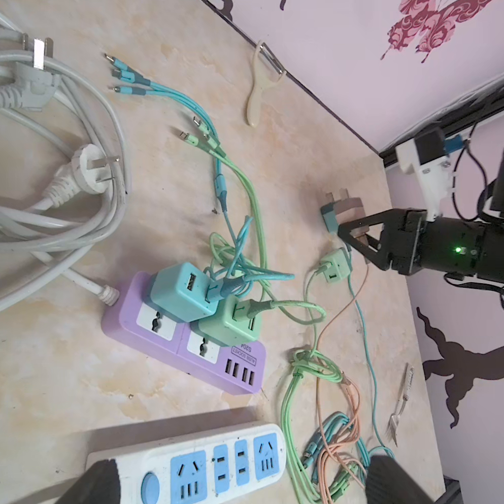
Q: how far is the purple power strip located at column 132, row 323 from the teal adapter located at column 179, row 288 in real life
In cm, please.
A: 5.1 cm
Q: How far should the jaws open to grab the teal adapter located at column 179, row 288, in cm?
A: 4.3 cm
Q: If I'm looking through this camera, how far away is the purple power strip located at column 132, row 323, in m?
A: 0.256 m
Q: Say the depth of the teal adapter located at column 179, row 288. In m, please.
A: 0.236 m
